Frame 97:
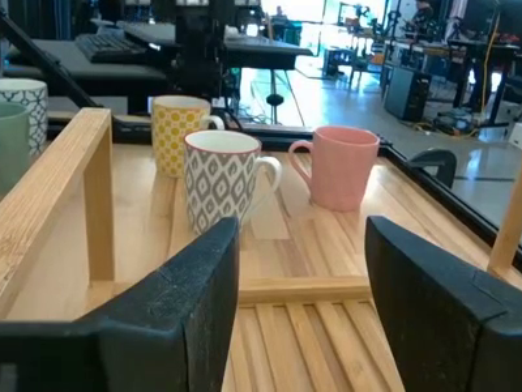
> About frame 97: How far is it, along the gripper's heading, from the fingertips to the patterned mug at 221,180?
31.2 cm.
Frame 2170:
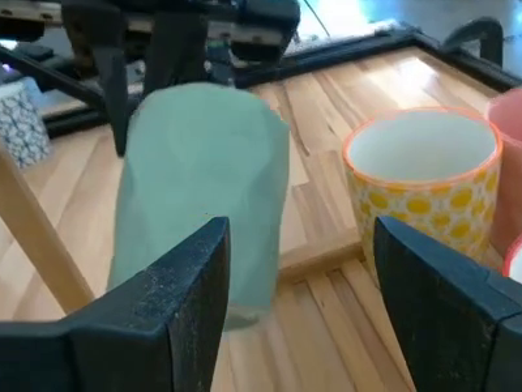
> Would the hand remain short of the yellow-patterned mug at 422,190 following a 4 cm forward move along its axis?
Yes.
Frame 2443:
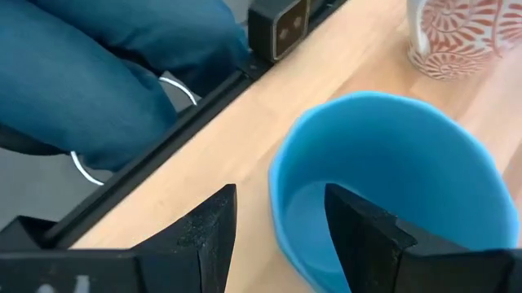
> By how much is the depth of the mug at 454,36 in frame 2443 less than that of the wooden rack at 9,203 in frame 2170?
4.3 cm.
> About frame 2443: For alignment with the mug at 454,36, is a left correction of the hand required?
No.
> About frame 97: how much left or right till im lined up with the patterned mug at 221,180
Left 5.8 cm.
